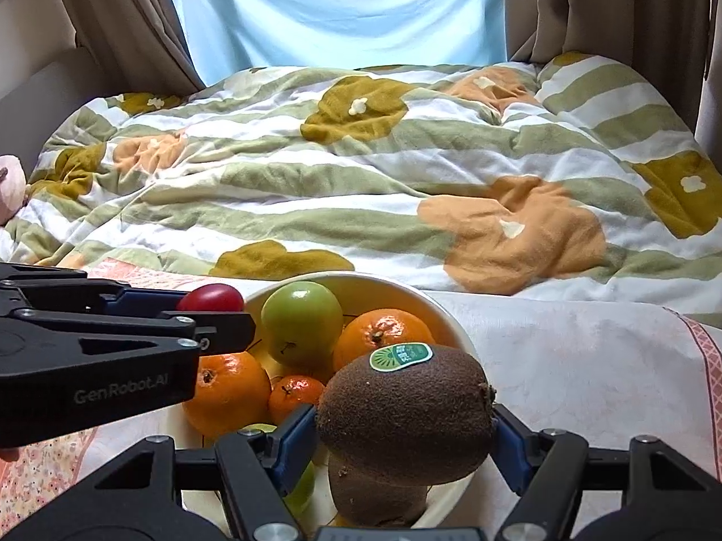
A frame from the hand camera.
- How long is the brown kiwi at pixel <413, 425> at its longest point?
- 2.0 inches
- In three-dimensional space, how far apart are the red tomato at pixel <217, 297> and the brown kiwi at pixel <413, 425>?
- 4.5 inches
- How far is the green sticker at pixel <391, 358> from the green apple at pixel <302, 315>?
- 5.4 inches
